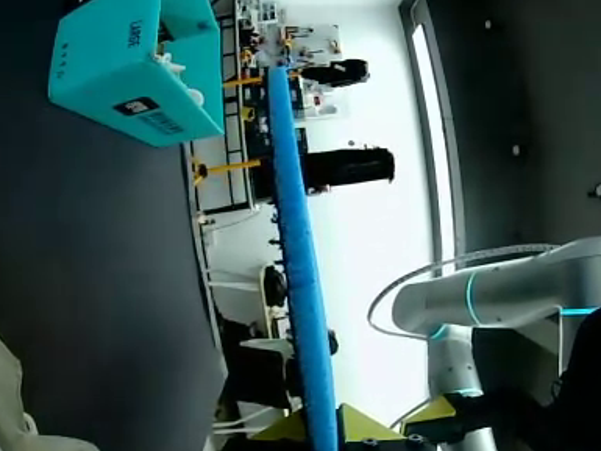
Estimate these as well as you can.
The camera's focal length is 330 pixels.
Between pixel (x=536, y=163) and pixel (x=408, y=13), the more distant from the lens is pixel (x=408, y=13).
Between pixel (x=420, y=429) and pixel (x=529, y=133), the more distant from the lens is pixel (x=529, y=133).
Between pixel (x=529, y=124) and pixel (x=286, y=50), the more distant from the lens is pixel (x=286, y=50).
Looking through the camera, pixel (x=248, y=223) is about 11 feet away.
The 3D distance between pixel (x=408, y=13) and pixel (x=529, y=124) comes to 6 feet.
